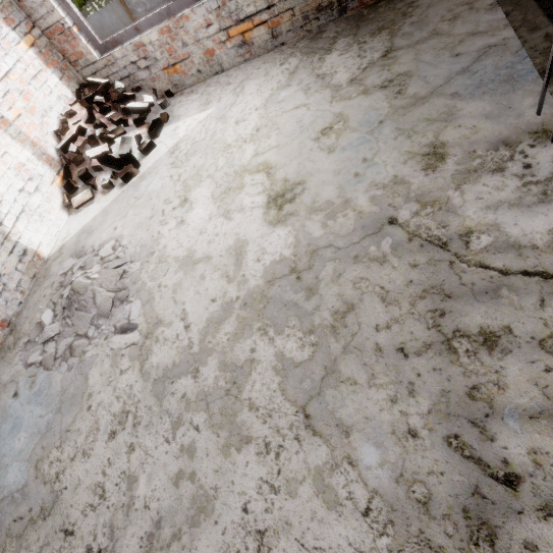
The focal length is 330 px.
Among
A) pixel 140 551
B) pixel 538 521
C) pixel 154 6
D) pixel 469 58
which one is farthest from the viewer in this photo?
pixel 154 6

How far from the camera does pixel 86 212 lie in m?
3.93

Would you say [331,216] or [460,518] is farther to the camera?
[331,216]

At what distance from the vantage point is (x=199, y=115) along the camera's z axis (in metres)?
4.01

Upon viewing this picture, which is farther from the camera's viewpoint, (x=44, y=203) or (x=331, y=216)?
(x=44, y=203)

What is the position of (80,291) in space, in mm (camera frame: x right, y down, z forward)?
(-1660, 139, 2844)

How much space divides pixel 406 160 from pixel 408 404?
1641 millimetres

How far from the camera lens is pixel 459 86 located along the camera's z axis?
2433 millimetres

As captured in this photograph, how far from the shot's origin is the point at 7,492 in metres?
2.23

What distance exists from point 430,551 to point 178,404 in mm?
1481

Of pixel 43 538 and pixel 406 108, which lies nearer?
pixel 43 538

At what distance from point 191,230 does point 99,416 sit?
1.57m

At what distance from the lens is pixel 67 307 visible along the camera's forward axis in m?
2.91

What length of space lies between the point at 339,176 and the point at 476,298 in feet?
4.37

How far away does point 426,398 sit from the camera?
1.46 metres

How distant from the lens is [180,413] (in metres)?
1.98

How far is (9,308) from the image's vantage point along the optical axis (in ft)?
10.9

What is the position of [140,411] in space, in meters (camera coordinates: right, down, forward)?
(-0.88, 0.88, 2.11)

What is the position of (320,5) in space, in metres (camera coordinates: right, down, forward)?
(0.49, -2.94, 3.66)

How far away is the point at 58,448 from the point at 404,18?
15.4 feet

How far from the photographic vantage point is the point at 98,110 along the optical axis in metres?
4.39

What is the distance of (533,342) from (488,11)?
9.52ft

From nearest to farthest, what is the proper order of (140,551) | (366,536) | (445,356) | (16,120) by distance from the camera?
(366,536) → (445,356) → (140,551) → (16,120)
